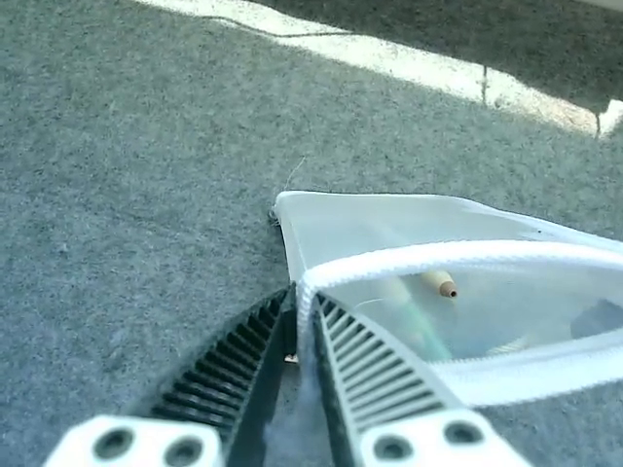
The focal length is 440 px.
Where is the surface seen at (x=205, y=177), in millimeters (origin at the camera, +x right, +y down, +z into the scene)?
(-80, -43, 331)

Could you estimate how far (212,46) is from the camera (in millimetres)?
368

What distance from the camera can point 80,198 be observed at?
31.9 centimetres

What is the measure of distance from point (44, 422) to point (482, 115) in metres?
0.388

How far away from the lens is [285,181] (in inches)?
13.19

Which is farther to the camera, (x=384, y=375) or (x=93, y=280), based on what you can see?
(x=93, y=280)

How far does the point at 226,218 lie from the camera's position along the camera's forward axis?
12.69 inches

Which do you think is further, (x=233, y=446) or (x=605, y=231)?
(x=605, y=231)

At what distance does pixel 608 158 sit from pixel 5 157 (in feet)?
1.549

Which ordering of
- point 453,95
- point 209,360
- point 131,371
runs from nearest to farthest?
1. point 209,360
2. point 131,371
3. point 453,95

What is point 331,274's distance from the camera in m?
0.127

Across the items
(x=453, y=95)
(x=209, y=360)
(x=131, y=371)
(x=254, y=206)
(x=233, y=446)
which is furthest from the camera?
(x=453, y=95)

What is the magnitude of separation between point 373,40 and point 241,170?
167mm

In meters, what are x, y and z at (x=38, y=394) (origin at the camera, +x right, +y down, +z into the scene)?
(-0.172, 0.101, 0.277)

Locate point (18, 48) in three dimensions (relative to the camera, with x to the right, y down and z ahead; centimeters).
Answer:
(-23.7, -15.1, 35.4)

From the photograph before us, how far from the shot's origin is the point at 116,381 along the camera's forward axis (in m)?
0.283

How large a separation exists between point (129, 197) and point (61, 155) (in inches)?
2.46

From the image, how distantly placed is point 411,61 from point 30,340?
1.172 feet

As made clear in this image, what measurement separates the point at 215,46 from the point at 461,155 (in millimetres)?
222

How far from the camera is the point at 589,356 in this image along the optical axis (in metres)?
0.143

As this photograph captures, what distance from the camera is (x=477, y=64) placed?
382 mm

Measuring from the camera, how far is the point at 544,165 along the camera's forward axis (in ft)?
1.166

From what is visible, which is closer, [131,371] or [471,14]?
[131,371]
